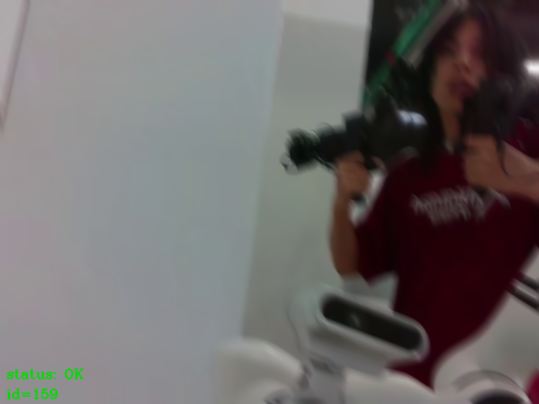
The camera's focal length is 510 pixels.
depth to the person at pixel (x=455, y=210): 108.5 centimetres
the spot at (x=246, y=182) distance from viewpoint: 82.1 centimetres
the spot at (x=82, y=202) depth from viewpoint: 77.7 centimetres
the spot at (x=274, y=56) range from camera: 86.7 centimetres
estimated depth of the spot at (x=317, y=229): 188.1 centimetres
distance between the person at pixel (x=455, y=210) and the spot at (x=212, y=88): 57.9 centimetres
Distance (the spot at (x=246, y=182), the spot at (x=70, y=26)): 37.0 centimetres
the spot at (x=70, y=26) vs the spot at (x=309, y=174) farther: the spot at (x=309, y=174)
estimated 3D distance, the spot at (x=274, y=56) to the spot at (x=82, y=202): 39.0 centimetres
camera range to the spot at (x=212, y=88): 83.5 centimetres
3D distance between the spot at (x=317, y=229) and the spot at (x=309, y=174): 20.6 centimetres
